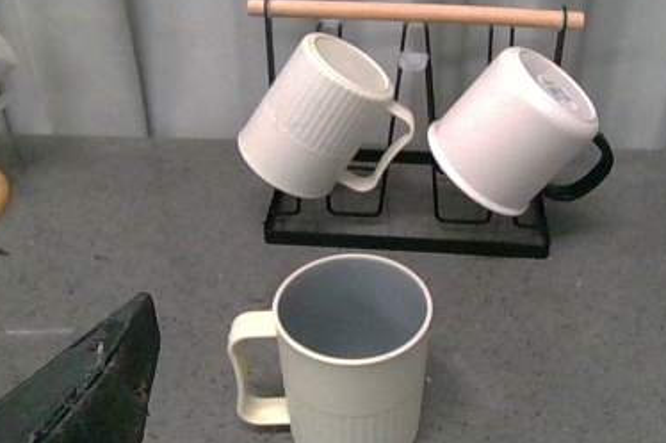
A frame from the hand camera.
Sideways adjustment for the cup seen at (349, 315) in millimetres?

left: 25 millimetres

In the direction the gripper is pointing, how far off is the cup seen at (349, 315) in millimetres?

245 millimetres

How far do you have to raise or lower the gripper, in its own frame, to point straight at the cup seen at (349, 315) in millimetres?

down: 228 millimetres

